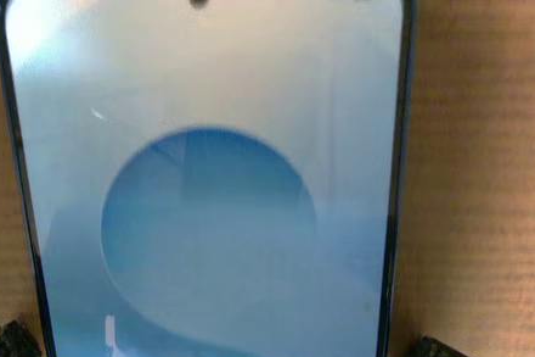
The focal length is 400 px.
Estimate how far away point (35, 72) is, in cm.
7.9
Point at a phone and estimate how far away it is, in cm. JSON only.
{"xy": [207, 113], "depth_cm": 8.0}
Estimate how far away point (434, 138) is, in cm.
8.3
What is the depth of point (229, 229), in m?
0.09
